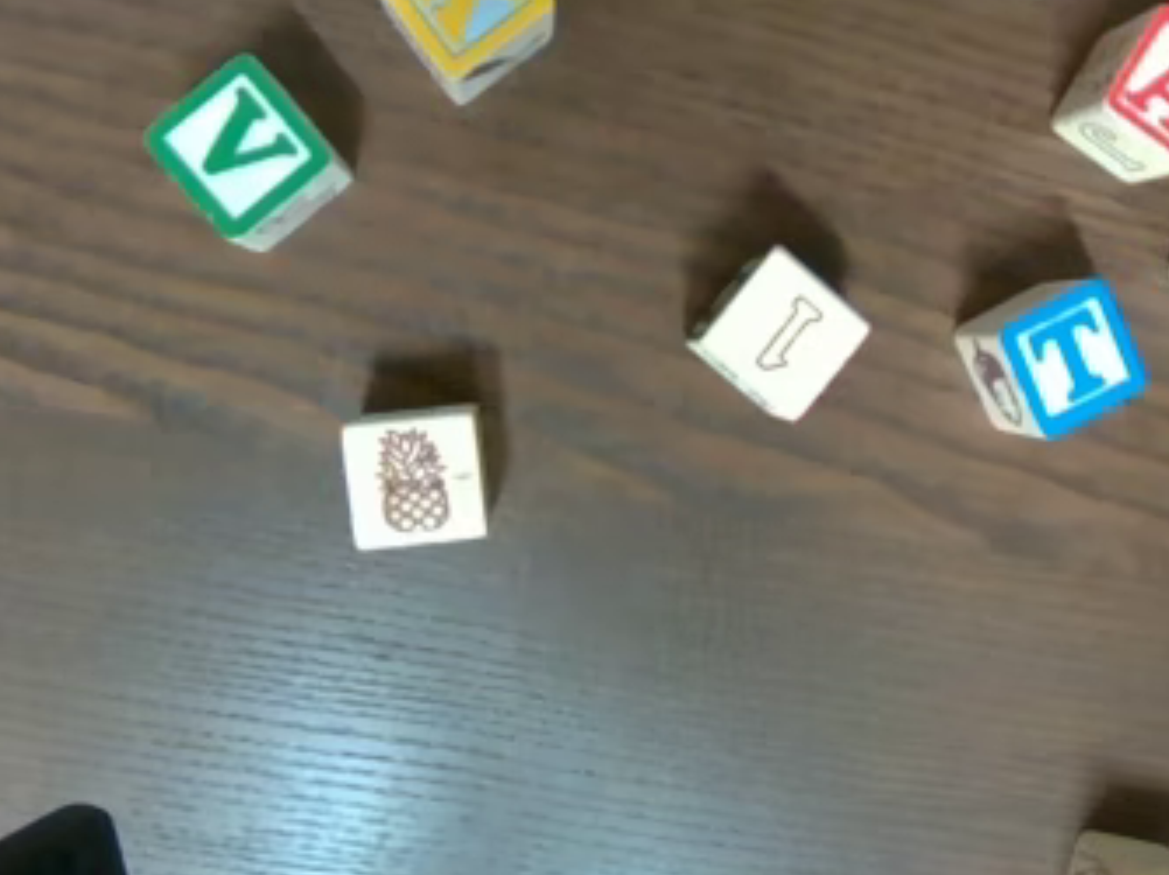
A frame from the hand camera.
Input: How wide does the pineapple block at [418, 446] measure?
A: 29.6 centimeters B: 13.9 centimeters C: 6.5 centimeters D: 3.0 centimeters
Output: D
